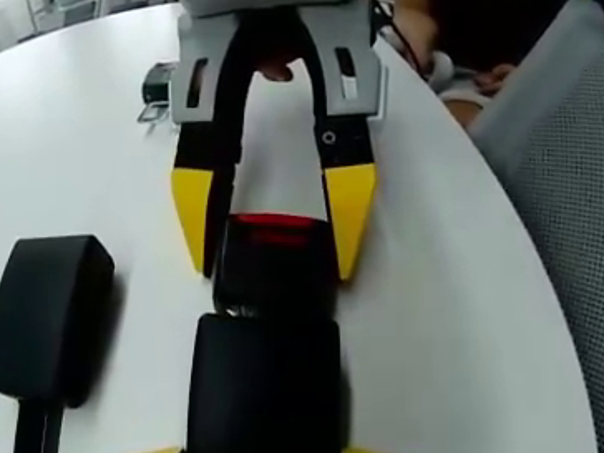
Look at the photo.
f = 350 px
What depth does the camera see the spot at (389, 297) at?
15.6 cm
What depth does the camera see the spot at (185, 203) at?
14.9 cm
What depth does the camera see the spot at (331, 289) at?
13.8 cm
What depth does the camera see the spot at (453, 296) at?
16.1 cm
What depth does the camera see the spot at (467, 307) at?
15.7 cm
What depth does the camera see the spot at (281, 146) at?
22.2 cm
